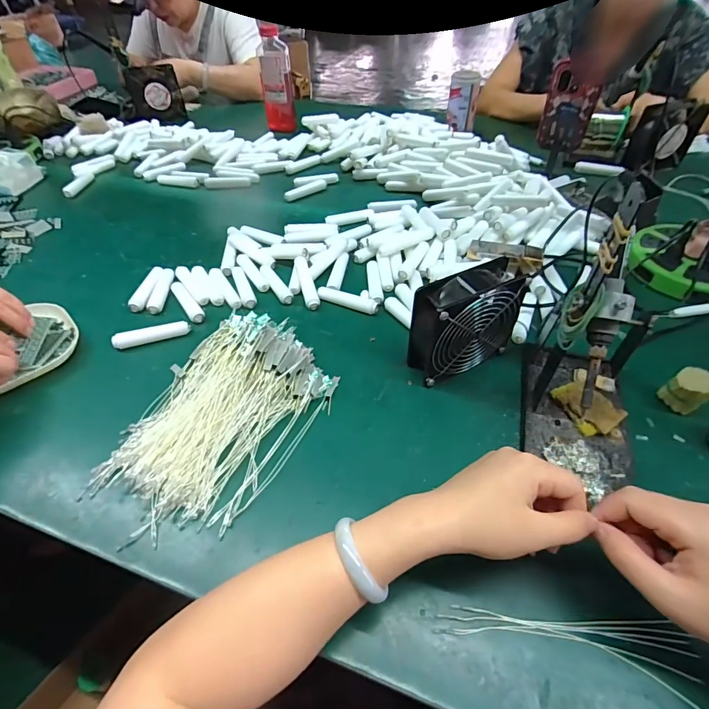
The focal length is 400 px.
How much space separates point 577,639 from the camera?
29.7 centimetres

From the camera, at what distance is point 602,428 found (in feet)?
1.28

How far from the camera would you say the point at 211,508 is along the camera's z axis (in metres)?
0.37

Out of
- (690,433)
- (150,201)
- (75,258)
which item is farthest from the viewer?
(150,201)

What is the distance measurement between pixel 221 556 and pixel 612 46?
1.41m

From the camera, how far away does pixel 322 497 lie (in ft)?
1.23

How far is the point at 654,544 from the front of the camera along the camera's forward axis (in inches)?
11.02

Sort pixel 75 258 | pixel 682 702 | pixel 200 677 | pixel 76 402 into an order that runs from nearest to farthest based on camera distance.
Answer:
pixel 200 677
pixel 682 702
pixel 76 402
pixel 75 258

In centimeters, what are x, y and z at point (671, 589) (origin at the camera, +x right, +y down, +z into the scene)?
(19.6, 14.5, 24.5)

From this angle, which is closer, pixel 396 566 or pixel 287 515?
pixel 396 566

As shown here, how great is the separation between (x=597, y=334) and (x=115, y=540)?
44.7cm

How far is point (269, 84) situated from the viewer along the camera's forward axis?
956 mm

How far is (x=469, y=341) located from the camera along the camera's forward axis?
430mm

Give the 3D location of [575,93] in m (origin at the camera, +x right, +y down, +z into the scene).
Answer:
(0.383, -0.454, 0.687)

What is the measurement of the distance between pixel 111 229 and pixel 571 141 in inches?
34.63

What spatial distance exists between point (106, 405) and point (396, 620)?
1.240 feet

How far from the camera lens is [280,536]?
349mm

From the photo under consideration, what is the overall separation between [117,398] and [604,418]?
530 millimetres

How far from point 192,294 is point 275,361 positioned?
0.730 ft

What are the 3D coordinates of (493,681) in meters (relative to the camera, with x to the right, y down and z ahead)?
(0.099, 0.232, 0.281)

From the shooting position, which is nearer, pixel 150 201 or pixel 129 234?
pixel 129 234

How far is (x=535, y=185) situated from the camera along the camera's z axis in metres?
0.72

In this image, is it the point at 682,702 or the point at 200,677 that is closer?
the point at 200,677
